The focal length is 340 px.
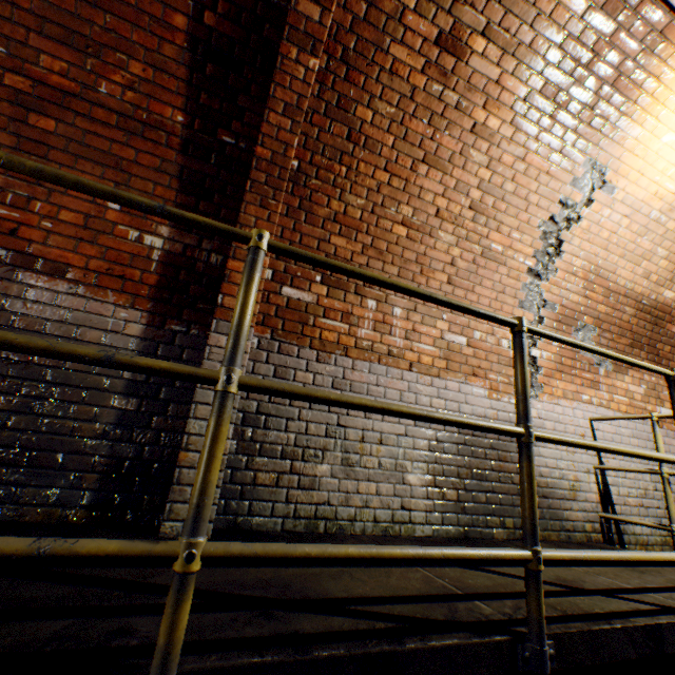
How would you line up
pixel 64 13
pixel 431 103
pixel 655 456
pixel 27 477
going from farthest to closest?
pixel 431 103
pixel 64 13
pixel 27 477
pixel 655 456

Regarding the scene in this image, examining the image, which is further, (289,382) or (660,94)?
(660,94)

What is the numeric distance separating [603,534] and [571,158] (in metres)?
3.73

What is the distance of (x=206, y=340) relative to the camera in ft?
7.80

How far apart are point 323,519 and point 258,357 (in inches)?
49.1

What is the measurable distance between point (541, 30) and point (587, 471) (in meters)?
4.01

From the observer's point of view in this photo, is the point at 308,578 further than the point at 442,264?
No

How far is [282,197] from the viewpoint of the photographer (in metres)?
2.52

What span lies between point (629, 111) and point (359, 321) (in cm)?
305

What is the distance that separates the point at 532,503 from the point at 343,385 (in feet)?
5.13

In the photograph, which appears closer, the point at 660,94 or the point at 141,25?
the point at 141,25

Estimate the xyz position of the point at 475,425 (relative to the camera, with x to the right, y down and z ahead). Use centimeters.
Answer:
(55, 35, 134)

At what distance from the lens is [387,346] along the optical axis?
9.64 ft

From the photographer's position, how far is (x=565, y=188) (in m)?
3.38

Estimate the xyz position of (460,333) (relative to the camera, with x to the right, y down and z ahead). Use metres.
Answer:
(1.19, -0.04, 3.28)

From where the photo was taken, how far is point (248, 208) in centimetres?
243

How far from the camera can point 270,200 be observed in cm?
249

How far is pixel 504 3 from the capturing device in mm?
2434

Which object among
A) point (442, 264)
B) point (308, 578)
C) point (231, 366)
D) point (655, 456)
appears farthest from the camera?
point (442, 264)

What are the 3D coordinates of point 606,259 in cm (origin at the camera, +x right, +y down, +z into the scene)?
(309, -89, 387)

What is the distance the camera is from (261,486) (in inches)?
90.2

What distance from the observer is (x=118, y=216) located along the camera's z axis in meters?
2.32

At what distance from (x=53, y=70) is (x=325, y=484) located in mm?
3316
